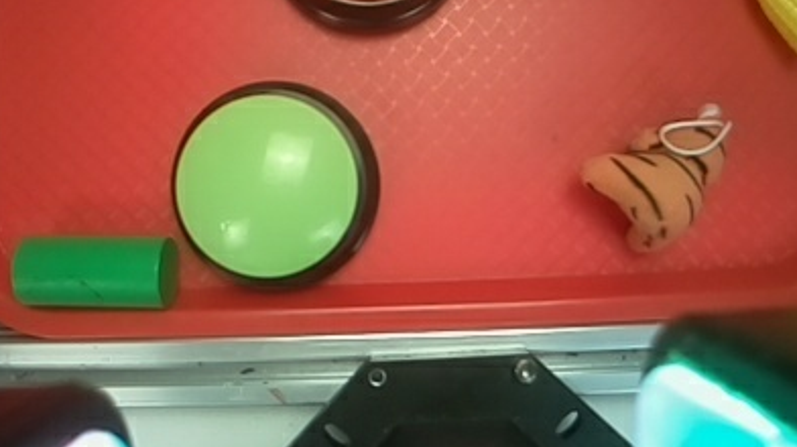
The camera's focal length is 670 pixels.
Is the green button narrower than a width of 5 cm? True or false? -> false
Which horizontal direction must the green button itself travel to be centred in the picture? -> right
